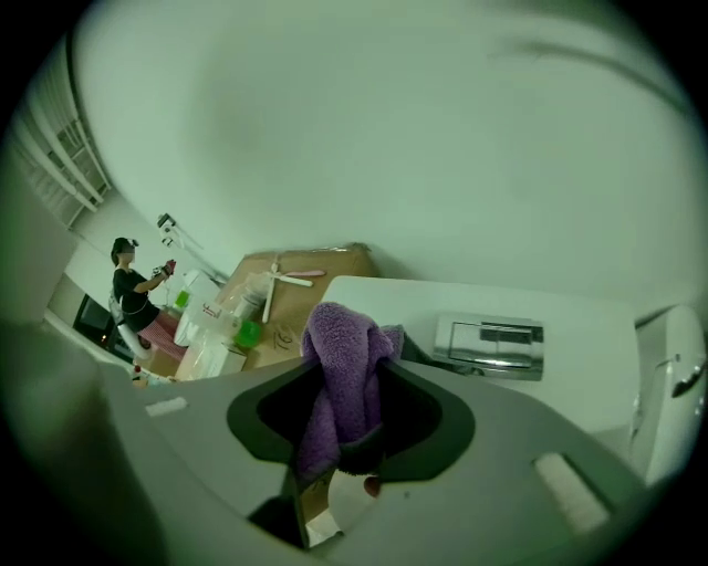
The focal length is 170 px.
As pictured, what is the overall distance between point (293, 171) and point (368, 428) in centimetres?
35.2

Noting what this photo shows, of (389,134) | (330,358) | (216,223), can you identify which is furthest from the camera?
(216,223)

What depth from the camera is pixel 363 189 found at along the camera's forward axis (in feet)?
0.820

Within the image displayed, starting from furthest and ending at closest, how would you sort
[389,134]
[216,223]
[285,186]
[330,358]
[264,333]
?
[216,223]
[264,333]
[285,186]
[389,134]
[330,358]

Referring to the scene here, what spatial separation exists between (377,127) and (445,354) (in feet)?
0.827

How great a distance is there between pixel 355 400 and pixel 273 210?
1.386 ft

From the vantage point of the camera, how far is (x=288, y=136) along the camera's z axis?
0.202 meters

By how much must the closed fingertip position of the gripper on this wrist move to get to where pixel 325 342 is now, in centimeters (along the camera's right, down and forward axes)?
(-0.8, -1.8, -1.9)

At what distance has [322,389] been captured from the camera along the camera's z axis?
0.085 metres

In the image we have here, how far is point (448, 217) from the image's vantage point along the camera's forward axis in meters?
0.231

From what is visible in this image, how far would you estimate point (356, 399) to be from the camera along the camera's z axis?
0.079m

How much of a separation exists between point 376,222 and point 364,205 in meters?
0.041

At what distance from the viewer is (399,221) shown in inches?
10.91

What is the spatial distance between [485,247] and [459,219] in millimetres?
75

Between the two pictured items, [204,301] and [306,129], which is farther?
[204,301]

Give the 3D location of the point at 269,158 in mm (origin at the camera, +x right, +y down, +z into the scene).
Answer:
(-153, -218, 247)

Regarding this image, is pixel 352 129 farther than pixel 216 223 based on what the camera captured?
No

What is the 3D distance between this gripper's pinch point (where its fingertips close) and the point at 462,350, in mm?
91

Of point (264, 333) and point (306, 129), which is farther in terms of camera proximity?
point (264, 333)

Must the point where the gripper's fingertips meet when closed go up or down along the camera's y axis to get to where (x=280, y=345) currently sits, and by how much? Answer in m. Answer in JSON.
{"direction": "down", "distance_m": 0.083}

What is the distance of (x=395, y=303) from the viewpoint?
17.4 centimetres

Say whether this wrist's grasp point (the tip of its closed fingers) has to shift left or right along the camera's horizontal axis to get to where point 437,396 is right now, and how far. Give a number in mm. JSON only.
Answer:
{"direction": "right", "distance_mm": 39}

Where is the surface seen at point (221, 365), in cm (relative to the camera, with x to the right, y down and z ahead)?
(-28.1, 18.6, 27.7)

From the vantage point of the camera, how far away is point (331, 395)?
0.081 metres

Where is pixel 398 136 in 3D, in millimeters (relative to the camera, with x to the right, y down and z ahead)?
(55, -173, 164)

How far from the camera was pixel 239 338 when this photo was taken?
1.033 ft

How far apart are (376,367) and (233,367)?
0.377 metres
